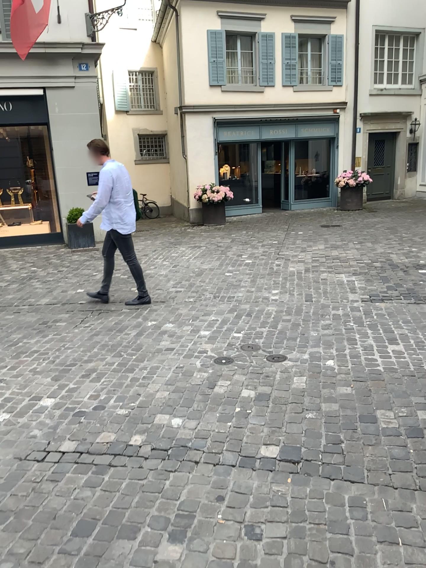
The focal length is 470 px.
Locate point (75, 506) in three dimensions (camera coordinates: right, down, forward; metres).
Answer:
(-0.65, 1.09, 2.26)

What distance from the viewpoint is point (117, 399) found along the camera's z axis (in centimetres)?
326

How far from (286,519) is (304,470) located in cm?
38

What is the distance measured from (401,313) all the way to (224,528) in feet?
10.5

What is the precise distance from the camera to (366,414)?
114 inches

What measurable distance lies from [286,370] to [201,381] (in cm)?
64

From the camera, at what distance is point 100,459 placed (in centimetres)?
263

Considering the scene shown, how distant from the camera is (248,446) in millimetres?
2678

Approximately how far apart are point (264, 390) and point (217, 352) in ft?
2.49

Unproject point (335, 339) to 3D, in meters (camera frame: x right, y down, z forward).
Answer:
(1.06, 0.53, 4.06)

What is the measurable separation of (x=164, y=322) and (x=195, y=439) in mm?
2088

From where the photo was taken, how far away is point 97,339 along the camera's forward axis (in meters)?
4.35

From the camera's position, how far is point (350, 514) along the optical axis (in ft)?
6.98

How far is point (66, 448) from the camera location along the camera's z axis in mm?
2748

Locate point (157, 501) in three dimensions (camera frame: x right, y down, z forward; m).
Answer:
(-0.26, 1.07, 2.27)

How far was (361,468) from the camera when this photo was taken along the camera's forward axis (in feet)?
8.02

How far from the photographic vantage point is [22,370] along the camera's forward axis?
149 inches
